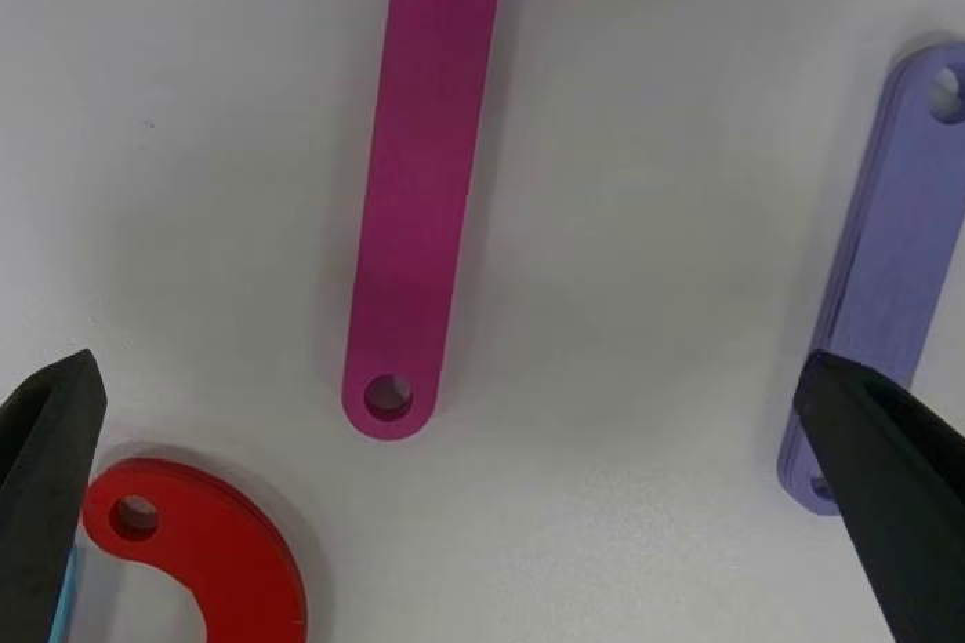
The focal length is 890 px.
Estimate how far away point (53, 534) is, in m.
0.105
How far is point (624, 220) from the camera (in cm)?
16.7
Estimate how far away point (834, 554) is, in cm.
18.6
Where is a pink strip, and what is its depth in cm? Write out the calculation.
Pixel: (413, 355)
Edges: (368, 175), (468, 187)
Size in the image = sqrt((468 - 368)**2 + (187 - 175)**2) = 101 px
True size ~ 1.8 cm
Depth = focal length * true size / size in the image = 890 * 1.8 / 101 = 15.9 cm
